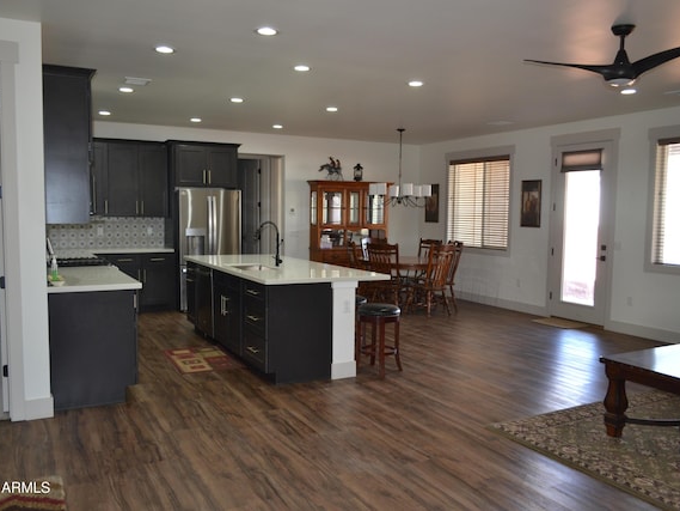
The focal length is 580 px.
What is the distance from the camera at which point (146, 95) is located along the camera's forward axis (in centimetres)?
621

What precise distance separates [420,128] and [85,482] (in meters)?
6.63

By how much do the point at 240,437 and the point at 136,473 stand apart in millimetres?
703

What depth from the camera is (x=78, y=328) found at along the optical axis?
415 centimetres

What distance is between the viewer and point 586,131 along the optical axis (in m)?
7.47

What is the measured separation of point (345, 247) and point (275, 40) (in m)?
5.54

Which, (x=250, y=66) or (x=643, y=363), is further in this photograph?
(x=250, y=66)

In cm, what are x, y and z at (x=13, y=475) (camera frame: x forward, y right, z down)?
(310, -173, 117)

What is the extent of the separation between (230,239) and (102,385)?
425 cm

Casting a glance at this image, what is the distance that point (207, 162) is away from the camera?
8.23 metres

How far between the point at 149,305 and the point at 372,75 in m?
4.65

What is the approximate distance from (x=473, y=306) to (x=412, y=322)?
1737 mm

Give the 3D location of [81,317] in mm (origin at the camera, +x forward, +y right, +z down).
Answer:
(4162, -1838, 443)

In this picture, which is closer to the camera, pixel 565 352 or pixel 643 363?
pixel 643 363

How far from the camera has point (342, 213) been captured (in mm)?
9469

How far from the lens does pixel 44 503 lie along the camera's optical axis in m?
2.78

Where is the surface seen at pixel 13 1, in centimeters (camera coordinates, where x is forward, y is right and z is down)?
(341, -190, -148)

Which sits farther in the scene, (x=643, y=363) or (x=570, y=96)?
(x=570, y=96)

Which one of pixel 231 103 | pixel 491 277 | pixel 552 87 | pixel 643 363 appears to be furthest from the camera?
pixel 491 277

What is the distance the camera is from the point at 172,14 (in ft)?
11.9

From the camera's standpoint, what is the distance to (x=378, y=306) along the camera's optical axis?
511cm

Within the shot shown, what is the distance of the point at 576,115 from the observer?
7.14m

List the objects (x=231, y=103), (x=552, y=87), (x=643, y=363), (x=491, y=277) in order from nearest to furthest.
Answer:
1. (x=643, y=363)
2. (x=552, y=87)
3. (x=231, y=103)
4. (x=491, y=277)
